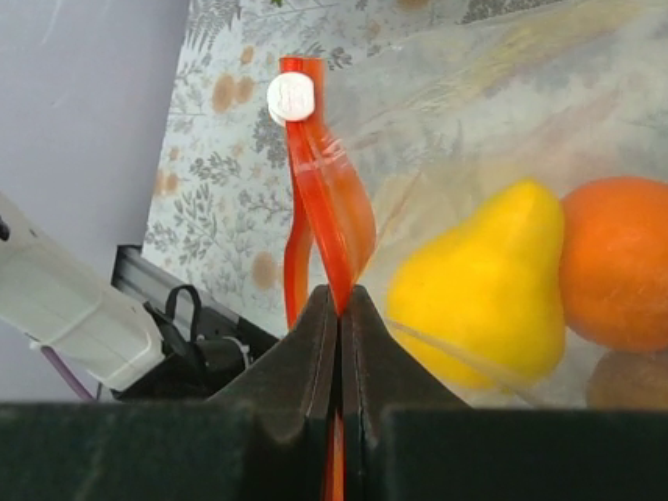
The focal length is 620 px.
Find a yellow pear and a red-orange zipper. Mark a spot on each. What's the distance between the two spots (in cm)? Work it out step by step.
Yellow pear: pixel (486, 284), depth ~ 23.5 cm
Red-orange zipper: pixel (325, 191), depth ~ 13.8 cm
Offset in the image plane ~ 6.6 cm
Depth offset = 23.5 - 13.8 = 9.7 cm
Total distance = sqrt(offset in the image plane**2 + depth offset**2) = sqrt(6.6**2 + 9.7**2) = 11.7 cm
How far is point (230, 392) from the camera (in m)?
0.08
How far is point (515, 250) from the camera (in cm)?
24.2
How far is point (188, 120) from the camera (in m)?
0.76
